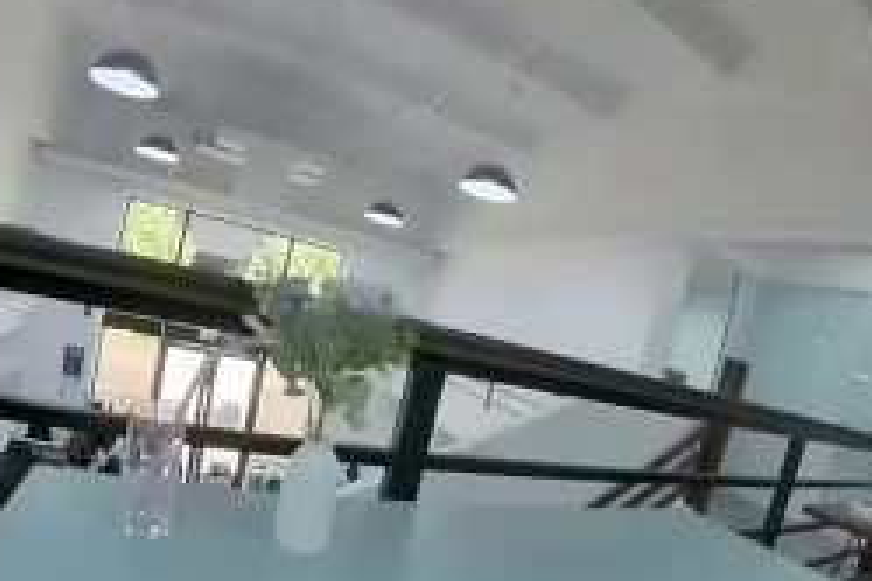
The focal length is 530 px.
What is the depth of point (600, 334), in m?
4.942
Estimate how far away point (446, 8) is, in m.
4.028
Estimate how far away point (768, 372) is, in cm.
506.6
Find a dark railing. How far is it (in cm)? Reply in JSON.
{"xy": [197, 292], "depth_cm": 63.4}
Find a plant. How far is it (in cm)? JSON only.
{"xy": [337, 337], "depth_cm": 55.0}
